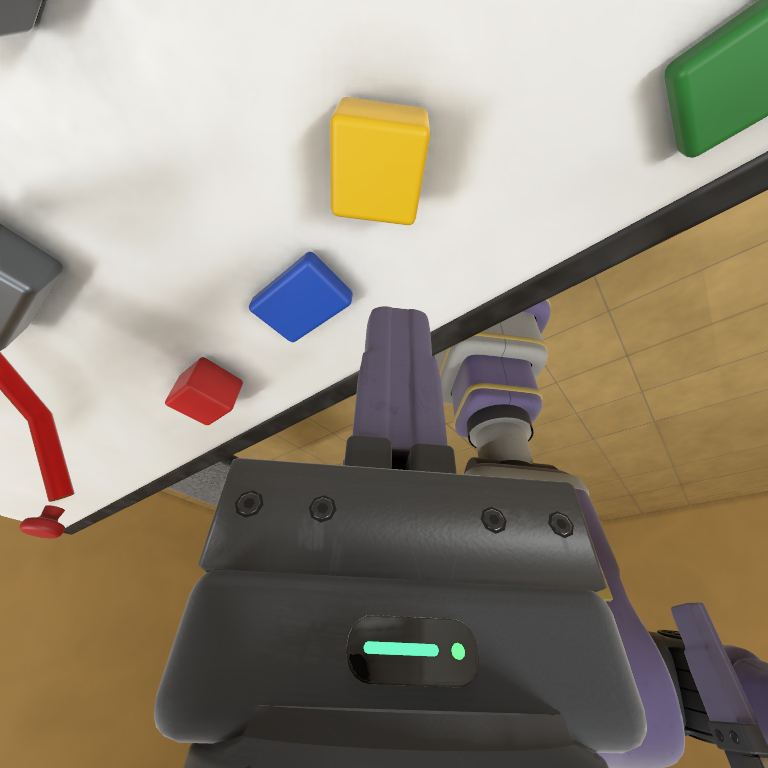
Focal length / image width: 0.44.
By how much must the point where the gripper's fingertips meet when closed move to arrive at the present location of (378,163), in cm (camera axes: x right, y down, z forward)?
(-0.8, -11.7, 9.6)

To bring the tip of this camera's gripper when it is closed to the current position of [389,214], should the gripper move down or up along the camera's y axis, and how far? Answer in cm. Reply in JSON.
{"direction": "up", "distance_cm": 9.6}

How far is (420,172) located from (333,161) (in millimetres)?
55

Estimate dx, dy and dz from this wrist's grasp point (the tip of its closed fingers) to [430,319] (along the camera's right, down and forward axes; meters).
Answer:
(0.044, -0.047, 0.250)

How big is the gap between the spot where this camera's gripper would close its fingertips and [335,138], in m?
0.157

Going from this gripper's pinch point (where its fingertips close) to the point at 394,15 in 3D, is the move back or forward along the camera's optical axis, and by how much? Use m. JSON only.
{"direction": "forward", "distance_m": 0.082}

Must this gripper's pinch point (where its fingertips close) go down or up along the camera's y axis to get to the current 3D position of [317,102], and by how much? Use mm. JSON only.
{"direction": "up", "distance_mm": 169}

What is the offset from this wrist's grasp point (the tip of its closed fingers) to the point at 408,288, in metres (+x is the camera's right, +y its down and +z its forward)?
(0.019, -0.072, 0.223)

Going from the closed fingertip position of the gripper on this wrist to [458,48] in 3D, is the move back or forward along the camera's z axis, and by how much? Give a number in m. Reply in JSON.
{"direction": "forward", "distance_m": 0.092}

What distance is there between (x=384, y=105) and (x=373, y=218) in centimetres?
6.7

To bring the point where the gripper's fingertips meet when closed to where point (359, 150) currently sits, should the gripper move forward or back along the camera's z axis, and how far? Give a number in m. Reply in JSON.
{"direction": "forward", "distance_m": 0.091}

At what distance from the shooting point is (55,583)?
2.229 meters

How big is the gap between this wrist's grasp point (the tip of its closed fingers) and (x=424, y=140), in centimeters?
15.3

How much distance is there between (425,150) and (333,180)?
6.1 cm

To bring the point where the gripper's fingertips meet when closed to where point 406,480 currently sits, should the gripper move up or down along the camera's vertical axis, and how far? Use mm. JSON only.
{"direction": "down", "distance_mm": 39}

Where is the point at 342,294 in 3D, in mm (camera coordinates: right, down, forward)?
(-39, -83, 337)

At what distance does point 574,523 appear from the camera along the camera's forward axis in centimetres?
6.8

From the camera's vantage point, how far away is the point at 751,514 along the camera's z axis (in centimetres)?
242.0

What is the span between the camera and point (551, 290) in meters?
0.346

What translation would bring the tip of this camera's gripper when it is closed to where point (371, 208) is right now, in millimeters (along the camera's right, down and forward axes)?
(-13, -99, 117)
